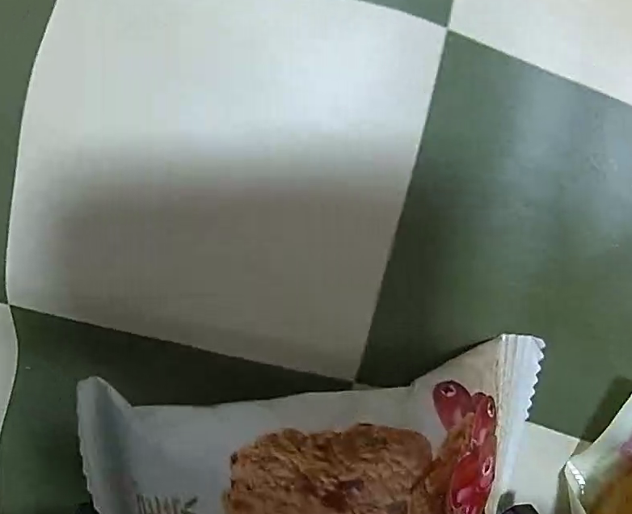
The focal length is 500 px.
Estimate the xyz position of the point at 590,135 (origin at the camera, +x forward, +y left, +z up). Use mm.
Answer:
(86, -53, 26)

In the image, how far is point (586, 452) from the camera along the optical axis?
0.309 feet

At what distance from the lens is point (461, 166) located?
89 mm

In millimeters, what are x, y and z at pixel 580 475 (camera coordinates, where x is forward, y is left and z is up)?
(94, -60, -46)

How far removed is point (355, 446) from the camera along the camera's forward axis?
3.21 inches

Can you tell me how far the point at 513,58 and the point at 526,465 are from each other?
0.084m

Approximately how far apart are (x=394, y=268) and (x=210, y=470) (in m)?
0.048

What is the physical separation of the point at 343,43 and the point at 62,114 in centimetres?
5.3

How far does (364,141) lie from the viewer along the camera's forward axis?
88 mm

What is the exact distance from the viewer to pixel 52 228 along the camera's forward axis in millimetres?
88

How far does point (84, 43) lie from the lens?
0.278 feet

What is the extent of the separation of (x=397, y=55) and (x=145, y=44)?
0.150 ft

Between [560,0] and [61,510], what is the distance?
0.158m

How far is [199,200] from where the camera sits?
8.8 cm

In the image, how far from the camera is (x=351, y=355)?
0.092 meters

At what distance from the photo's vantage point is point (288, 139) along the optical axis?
0.285 feet

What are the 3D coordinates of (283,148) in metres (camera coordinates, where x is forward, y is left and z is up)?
(0.087, 0.006, 0.019)

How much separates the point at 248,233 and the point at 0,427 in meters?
0.076
